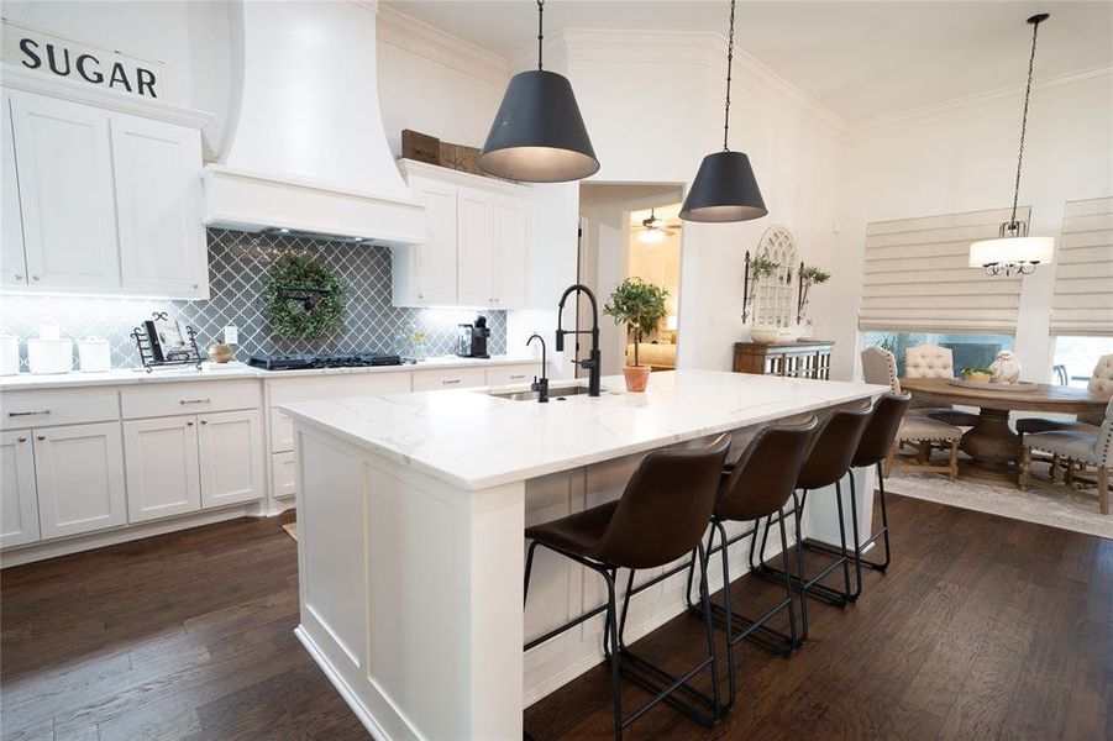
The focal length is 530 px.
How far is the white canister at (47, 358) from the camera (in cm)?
285.4
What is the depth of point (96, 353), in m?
3.023
